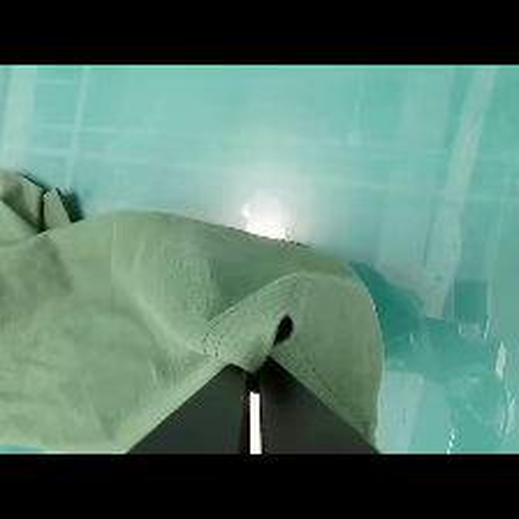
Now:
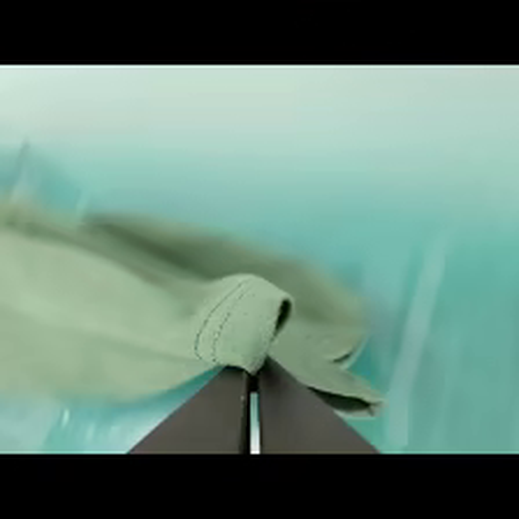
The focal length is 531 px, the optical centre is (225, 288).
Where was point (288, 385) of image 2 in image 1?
on the gripper
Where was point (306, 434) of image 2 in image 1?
on the gripper
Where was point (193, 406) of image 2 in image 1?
on the gripper
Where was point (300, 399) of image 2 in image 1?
on the gripper
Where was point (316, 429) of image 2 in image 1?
on the gripper
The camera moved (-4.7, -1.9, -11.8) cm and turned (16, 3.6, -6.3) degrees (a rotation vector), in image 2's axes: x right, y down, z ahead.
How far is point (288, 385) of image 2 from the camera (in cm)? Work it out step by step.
Same point in image 1: it moves with the camera, so can't triangulate
Depth by eye ≈ 14.1 cm
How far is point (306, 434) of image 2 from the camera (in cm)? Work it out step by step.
Same point in image 1: it moves with the camera, so can't triangulate
Depth by eye ≈ 11.4 cm
